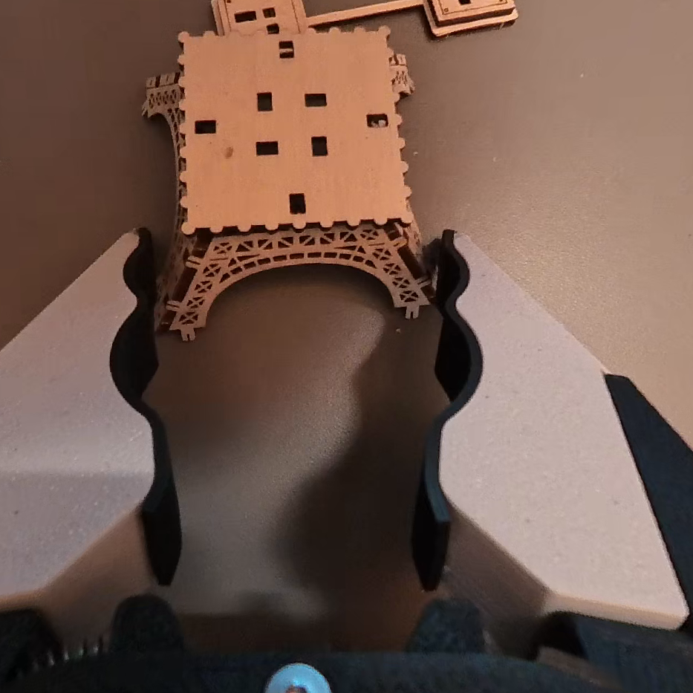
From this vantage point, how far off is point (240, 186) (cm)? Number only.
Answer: 11.7
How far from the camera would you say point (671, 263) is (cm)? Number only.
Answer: 15.9
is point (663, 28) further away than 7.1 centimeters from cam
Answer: Yes
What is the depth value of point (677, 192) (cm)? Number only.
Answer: 16.3
